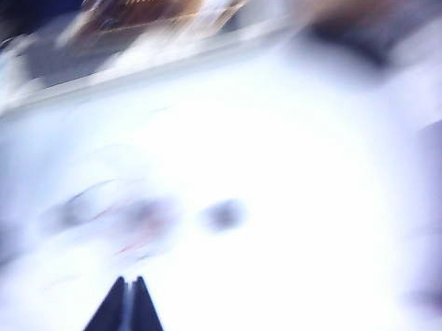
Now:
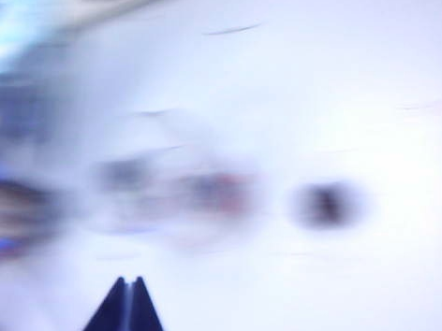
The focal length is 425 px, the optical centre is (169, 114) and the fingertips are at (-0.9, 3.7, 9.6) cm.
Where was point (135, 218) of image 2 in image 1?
[77, 245]
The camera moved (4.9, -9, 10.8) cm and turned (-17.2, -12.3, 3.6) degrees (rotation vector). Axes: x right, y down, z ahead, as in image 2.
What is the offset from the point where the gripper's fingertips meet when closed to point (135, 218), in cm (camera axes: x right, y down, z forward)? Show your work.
In image 1: (77, 245)
Lens distortion: small
With the camera's turn undone = (77, 245) rotated by (17.2, 12.3, -3.6) degrees = (176, 114)
Shift in y = 114 - 218 = -104 px
Pixels from centre = 114 - 114 = 0 px
Depth = (focal length * move down - pixels from centre * move ahead) / shift = (425 * (-9) - 0 * 10.8) / (-104) = (-3825 - 0) / (-104) = -3825 / (-104) = 36.8 cm
Right of the camera = (x - centre x) * depth / focal length = (135 - 169) * 36.8 / 425 = -2.9 cm
Down from the camera = (y - centre y) * depth / focal length = (218 - 114) * 36.8 / 425 = 9.0 cm
From the fingertips = (right, down, depth) - fingertips = (-2.9, 9.0, 36.8) - (-0.9, 3.7, 9.6) = (-2.0, 5.3, 27.2) cm
Is that point where the fingertips would close? no
